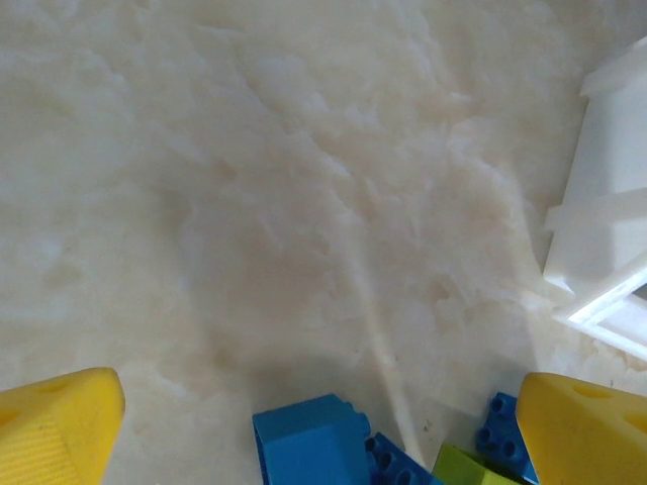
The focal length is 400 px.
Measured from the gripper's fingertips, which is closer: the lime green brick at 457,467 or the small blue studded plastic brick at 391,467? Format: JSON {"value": "small blue studded plastic brick"}
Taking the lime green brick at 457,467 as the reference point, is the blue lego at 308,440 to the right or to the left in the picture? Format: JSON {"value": "left"}
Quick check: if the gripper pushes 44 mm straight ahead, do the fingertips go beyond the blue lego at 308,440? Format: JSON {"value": true}
